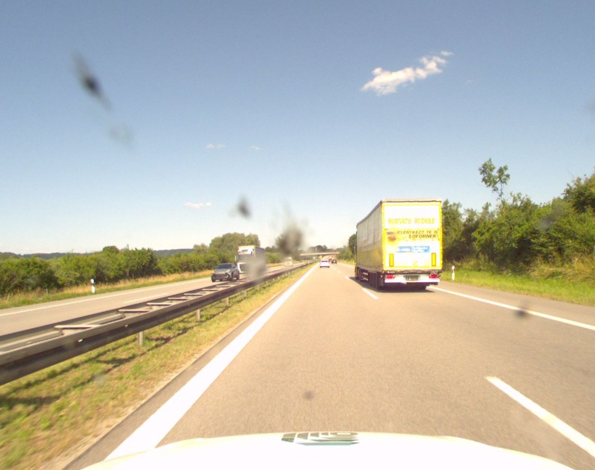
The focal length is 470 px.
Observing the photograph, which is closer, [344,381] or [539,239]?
[344,381]

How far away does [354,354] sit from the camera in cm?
724

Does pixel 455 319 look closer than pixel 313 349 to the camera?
No

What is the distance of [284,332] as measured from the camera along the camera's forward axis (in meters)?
9.80

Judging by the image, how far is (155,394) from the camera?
543 cm

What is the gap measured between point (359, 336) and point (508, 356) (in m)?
2.95

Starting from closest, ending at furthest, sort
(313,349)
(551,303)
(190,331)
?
(313,349), (190,331), (551,303)

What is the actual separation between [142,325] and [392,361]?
158 inches

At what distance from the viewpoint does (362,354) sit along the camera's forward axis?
7.27m

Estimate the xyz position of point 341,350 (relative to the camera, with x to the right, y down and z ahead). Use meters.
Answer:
(0.74, 1.92, 7.69)

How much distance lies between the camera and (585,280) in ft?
66.1

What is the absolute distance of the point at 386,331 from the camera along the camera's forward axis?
31.3ft

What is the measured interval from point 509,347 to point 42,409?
6792 mm

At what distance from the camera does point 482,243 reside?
3585 cm

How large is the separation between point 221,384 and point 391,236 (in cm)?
1403

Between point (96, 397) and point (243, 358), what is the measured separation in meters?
2.40

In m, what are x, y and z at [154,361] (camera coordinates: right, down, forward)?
(-2.10, 1.85, 6.86)

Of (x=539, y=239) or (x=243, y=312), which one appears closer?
(x=243, y=312)

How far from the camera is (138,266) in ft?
211

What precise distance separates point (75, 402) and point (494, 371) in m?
5.01

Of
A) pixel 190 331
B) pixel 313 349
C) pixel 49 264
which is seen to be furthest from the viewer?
pixel 49 264

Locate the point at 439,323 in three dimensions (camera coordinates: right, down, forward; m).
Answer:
(3.27, 2.02, 10.57)

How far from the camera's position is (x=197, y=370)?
645 centimetres
